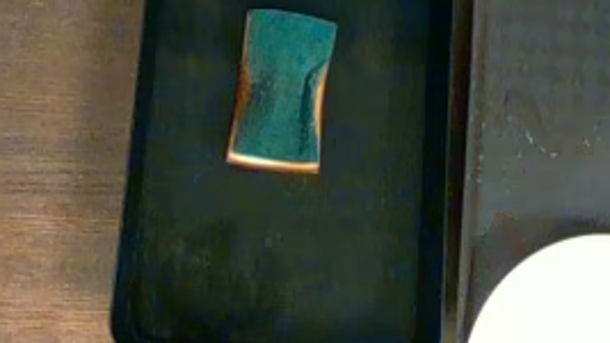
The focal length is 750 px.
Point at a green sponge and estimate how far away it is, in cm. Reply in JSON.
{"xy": [289, 37], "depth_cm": 45.4}
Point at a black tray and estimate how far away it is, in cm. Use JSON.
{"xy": [279, 277], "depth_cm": 45.9}
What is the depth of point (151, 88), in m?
0.467
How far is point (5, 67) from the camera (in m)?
0.461
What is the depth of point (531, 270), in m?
0.465
